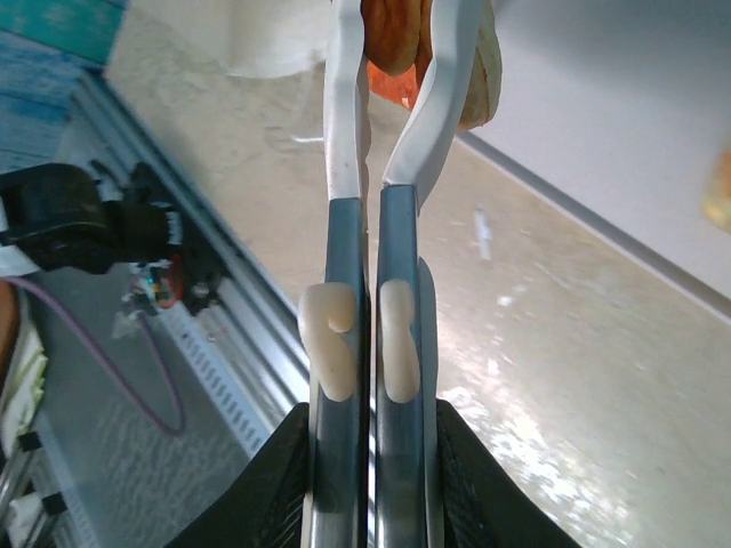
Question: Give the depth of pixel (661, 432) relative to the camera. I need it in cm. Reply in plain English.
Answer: Pixel (661, 432) is at a depth of 23.8 cm.

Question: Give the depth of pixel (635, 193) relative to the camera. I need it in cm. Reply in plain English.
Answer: Pixel (635, 193) is at a depth of 24.2 cm.

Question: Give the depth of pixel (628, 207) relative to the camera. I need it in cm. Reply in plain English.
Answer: Pixel (628, 207) is at a depth of 24.4 cm.

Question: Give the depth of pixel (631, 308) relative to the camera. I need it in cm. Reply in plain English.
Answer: Pixel (631, 308) is at a depth of 24.6 cm.

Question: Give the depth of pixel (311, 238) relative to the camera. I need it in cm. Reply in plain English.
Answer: Pixel (311, 238) is at a depth of 37.8 cm.

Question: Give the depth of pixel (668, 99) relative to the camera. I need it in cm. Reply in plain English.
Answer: Pixel (668, 99) is at a depth of 23.4 cm.

